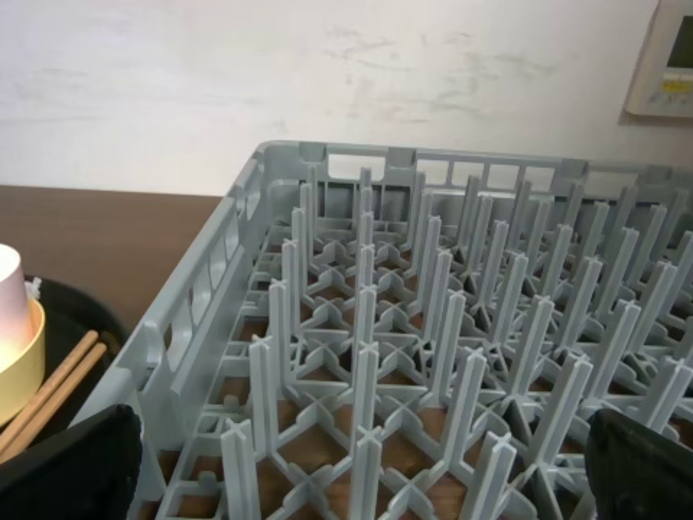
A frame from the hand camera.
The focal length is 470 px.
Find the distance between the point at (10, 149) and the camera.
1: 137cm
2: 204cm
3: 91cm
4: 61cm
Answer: 4
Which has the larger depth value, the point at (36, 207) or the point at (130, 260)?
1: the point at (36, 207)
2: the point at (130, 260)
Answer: 1
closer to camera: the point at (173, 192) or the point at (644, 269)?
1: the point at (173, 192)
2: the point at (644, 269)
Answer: 2
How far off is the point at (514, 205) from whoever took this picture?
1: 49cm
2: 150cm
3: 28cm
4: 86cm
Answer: 1
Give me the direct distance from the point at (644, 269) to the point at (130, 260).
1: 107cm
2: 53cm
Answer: 2
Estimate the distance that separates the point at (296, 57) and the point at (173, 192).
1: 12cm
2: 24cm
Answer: 2
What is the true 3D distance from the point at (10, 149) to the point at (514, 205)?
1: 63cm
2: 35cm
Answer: 1
